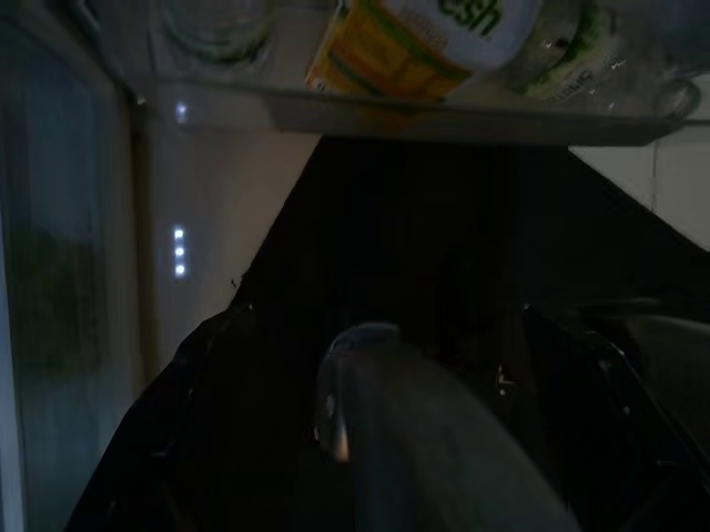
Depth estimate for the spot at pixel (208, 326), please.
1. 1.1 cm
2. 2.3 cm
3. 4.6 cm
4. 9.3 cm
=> 4
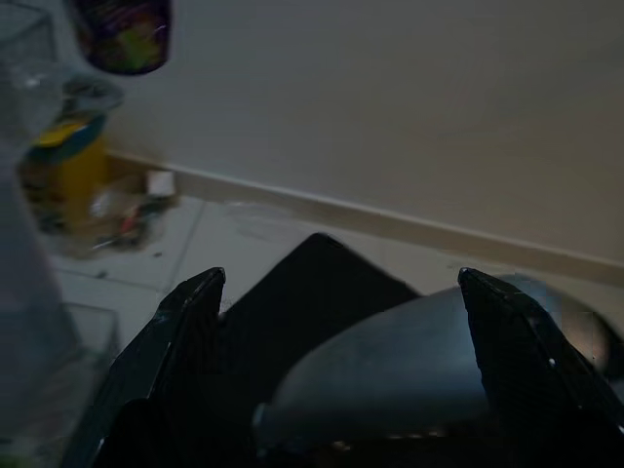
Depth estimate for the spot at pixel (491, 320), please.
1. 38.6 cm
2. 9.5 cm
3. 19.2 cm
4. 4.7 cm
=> 2
